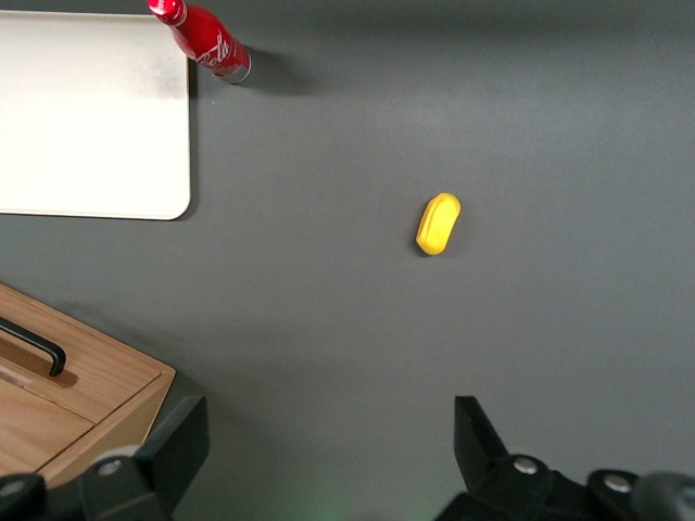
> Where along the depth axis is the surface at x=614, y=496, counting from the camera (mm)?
84 millimeters
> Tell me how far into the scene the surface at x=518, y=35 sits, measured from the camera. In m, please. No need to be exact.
0.54 meters
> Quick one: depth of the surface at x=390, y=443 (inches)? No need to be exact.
25 inches
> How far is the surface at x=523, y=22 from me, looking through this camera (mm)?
534 millimeters
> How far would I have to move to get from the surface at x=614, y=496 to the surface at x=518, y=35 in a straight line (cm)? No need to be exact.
59 centimeters
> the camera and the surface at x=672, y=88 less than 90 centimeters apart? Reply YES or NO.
YES
